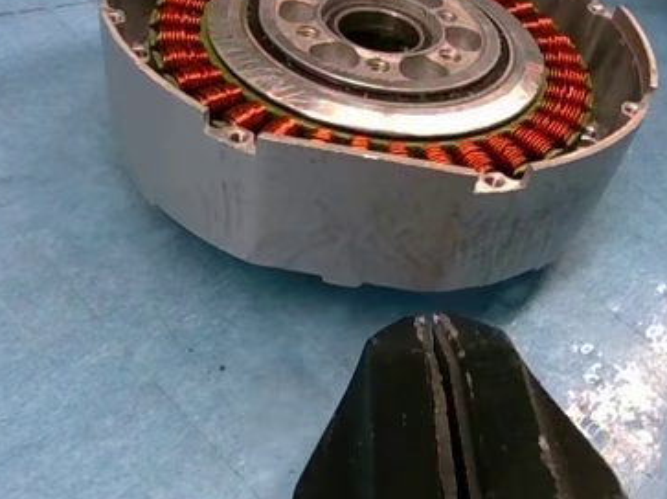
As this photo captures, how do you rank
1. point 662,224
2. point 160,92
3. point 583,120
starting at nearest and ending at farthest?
1. point 160,92
2. point 583,120
3. point 662,224

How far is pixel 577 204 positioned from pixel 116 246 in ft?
0.247

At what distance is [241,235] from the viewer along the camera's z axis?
4.25 inches

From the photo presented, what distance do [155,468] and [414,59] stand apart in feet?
0.254

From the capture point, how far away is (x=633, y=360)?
119mm

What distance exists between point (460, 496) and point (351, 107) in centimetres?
6.6

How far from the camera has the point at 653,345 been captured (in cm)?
12.2

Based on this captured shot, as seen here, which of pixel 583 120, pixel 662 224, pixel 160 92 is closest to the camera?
pixel 160 92

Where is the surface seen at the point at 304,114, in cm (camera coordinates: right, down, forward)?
(-0.4, -2.0, 11.1)

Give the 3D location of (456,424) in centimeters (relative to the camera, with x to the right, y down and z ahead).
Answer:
(1.2, 1.8, 7.3)

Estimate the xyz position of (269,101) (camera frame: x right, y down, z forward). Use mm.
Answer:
(-10, -23, 112)

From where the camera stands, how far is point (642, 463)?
10.6cm

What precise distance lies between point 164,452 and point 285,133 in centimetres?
4.8

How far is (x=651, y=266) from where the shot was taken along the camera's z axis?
135mm

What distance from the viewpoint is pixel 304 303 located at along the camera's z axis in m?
0.118

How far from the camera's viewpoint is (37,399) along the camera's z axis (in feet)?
0.332

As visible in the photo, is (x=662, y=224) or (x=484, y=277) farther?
(x=662, y=224)

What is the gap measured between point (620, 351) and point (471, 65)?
5.5 centimetres

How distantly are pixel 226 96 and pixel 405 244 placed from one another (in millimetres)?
36

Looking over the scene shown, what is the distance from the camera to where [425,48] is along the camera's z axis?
12.9cm

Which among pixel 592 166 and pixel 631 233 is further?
pixel 631 233

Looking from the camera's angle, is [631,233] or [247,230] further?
[631,233]

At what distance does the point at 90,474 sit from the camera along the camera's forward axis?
95 mm
